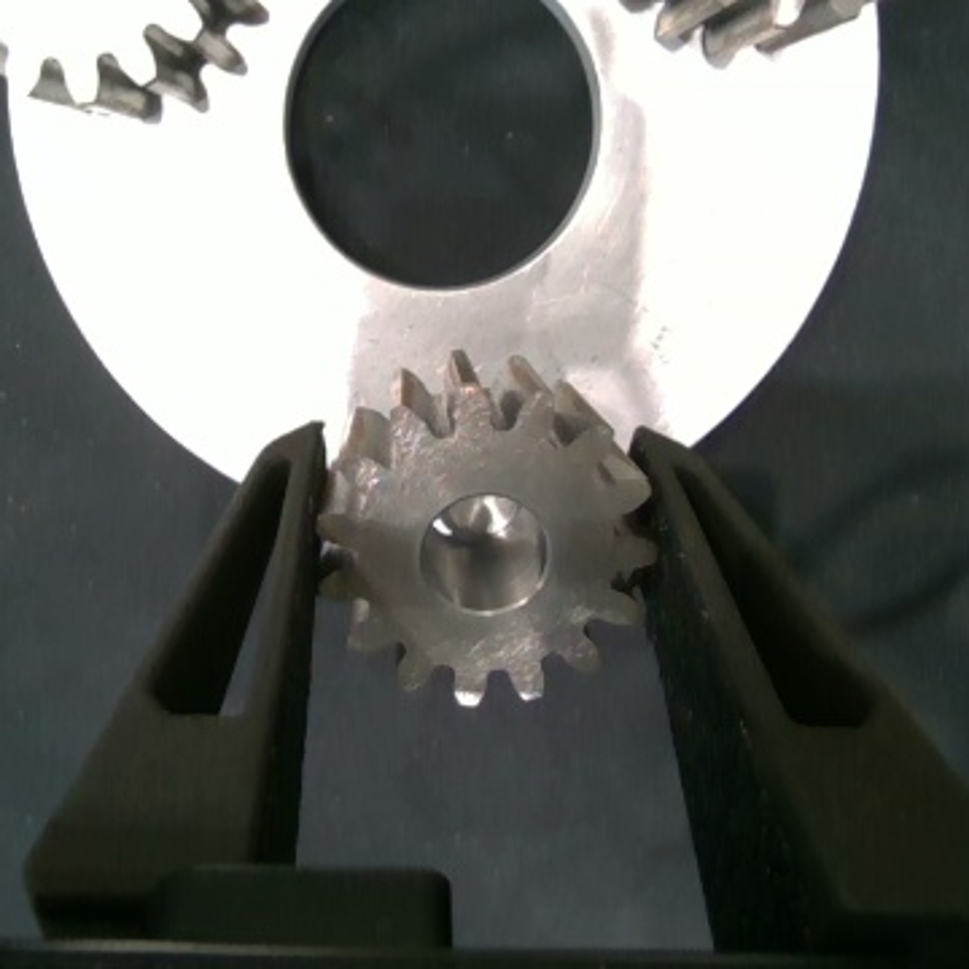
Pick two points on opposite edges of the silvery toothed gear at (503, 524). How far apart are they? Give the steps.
Real size ≈ 3.7 cm
Opposite edges: (330, 541), (631, 513)
Apparent size = sqrt((631 - 330)^2 + (541 - 513)^2) = 302 px
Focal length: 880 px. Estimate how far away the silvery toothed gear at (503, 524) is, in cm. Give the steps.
Depth = focal length * real size / apparent size = 880 * 3.7 / 302 = 10.8 cm
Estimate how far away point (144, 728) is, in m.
0.075
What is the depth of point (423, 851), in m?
0.190
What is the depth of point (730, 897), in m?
0.082
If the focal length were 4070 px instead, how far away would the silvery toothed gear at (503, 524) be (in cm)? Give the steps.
Depth = focal length * real size / apparent size = 4070 * 3.7 / 302 = 49.9 cm
